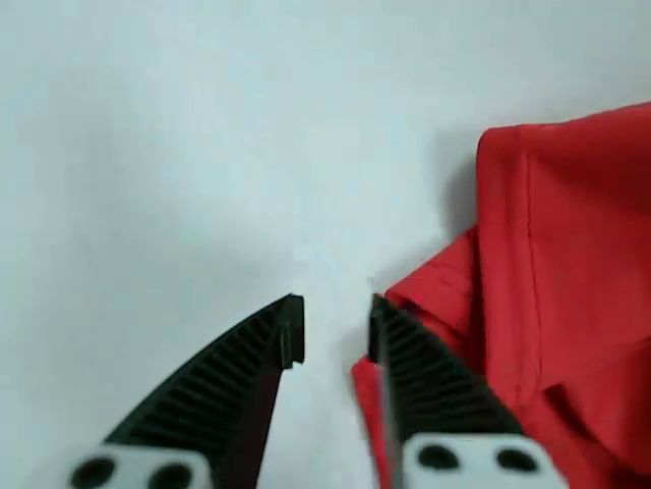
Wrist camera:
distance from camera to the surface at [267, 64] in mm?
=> 204
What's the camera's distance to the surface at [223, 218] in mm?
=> 209
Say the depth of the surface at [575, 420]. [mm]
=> 174
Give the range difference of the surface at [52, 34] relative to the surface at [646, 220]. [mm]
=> 71
